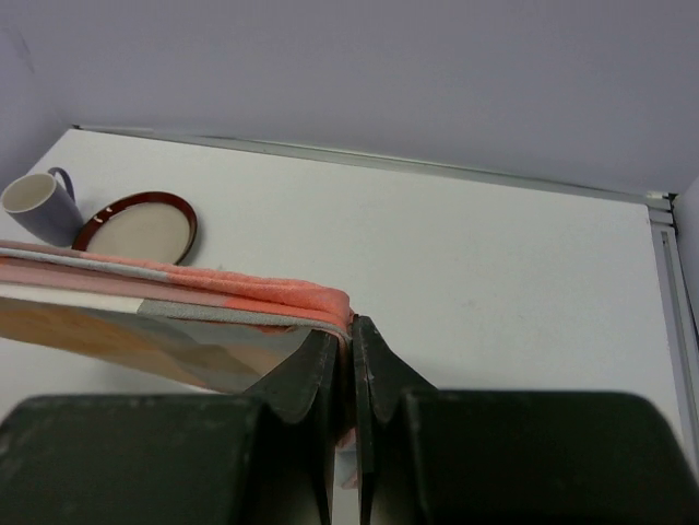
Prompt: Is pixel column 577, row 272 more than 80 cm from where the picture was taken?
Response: no

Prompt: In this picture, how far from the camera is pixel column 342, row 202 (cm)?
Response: 70.8 cm

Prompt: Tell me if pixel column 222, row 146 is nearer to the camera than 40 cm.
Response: no

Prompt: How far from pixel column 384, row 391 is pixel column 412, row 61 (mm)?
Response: 622 mm

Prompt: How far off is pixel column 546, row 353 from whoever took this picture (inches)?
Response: 21.0 in

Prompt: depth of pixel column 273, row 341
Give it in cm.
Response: 15.2 cm

